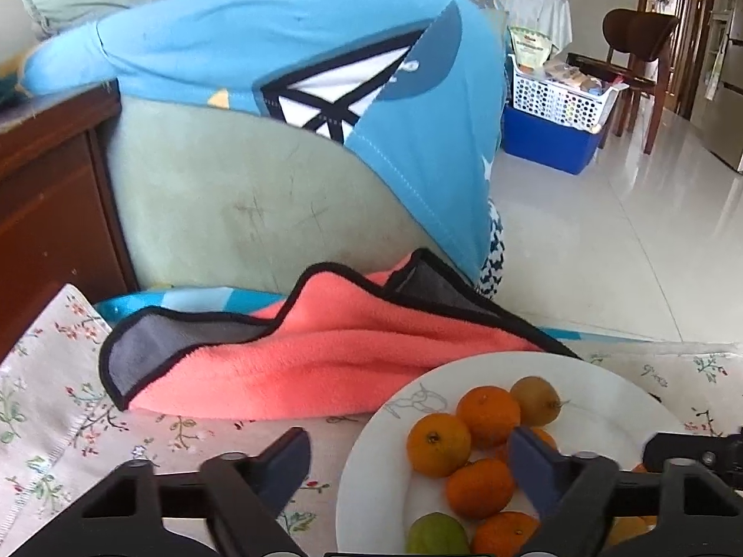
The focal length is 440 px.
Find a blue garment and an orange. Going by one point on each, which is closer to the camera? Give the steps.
Blue garment: pixel (255, 48), depth ≈ 22.5 cm
Orange: pixel (438, 441), depth ≈ 19.8 cm
Comparison: 19.8 < 22.5
Closer to the camera: orange
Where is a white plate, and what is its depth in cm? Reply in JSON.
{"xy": [608, 417], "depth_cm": 23.8}
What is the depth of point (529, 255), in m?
1.053
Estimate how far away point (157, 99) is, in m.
0.253
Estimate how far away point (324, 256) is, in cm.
31.9
